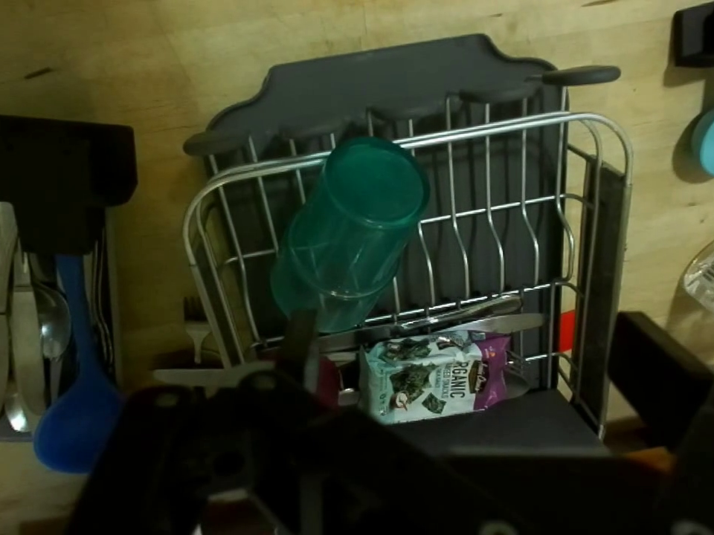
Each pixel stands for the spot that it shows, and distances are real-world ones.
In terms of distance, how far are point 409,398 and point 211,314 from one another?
204 millimetres

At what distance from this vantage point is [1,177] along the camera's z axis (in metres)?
0.362

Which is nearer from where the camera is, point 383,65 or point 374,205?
point 374,205

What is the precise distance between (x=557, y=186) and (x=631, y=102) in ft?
0.361

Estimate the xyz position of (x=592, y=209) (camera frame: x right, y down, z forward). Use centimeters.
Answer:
(19.4, -4.8, 45.0)

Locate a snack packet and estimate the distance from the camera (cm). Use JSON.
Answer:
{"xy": [433, 375], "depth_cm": 49.0}

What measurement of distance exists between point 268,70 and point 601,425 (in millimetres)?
441

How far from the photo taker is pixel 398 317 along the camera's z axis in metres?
0.509

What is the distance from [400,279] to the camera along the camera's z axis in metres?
0.494

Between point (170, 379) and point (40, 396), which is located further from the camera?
point (170, 379)

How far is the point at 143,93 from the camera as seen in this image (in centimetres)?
43.1

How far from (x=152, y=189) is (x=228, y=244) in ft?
0.278

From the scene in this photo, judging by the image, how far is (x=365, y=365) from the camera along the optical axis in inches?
18.97

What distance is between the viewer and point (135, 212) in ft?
1.572

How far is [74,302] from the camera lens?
1.451 feet

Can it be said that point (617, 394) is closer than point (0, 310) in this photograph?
No

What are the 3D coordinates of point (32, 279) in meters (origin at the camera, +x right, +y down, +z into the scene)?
(-0.278, 0.010, 0.469)

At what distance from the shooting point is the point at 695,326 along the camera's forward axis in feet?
2.130
